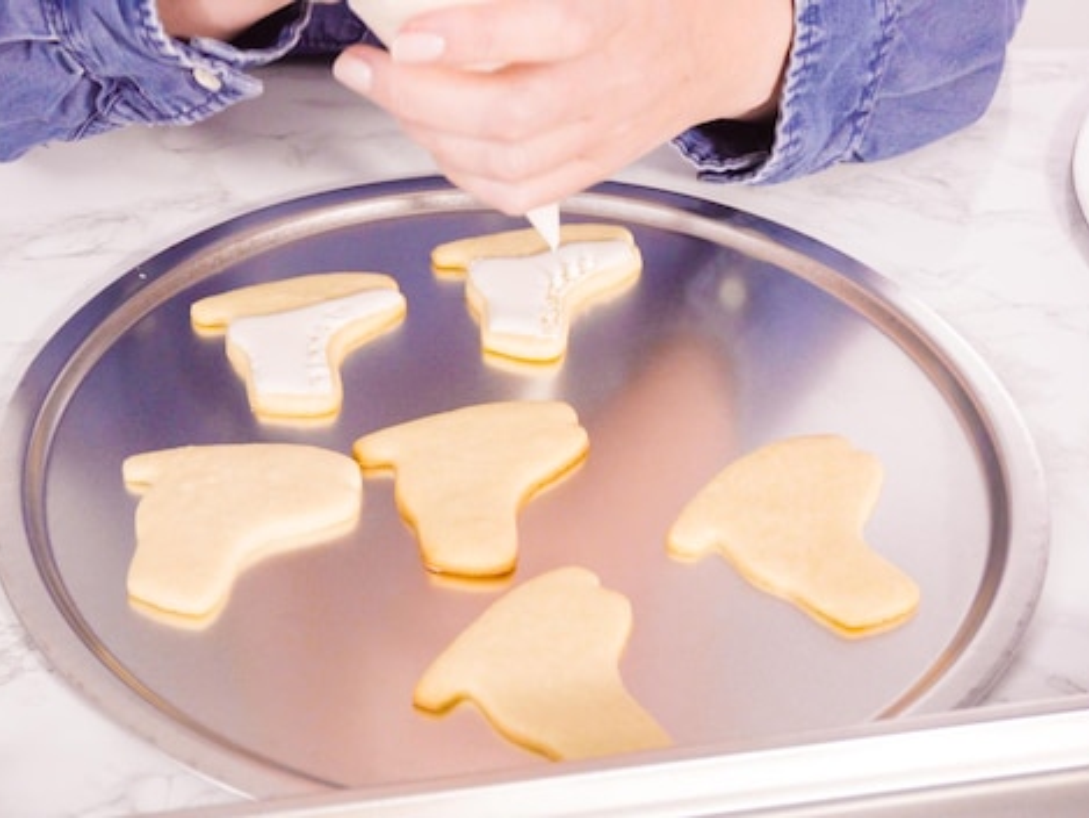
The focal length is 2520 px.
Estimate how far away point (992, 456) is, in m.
0.95
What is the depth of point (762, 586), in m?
0.89
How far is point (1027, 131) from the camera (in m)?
1.15
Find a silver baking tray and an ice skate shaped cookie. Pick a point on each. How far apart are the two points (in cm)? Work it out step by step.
Silver baking tray: at (646, 421), depth ~ 97.0 cm
Ice skate shaped cookie: at (802, 533), depth ~ 90.7 cm
Gap across the image ~ 6.3 cm
Depth gap = 97.0 - 90.7 = 6.3 cm
Straight-line distance = sqrt(gap across the image**2 + depth gap**2) = sqrt(6.3**2 + 6.3**2) = 8.9 cm
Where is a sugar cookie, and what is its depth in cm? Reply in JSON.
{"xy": [549, 670], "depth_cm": 85.7}
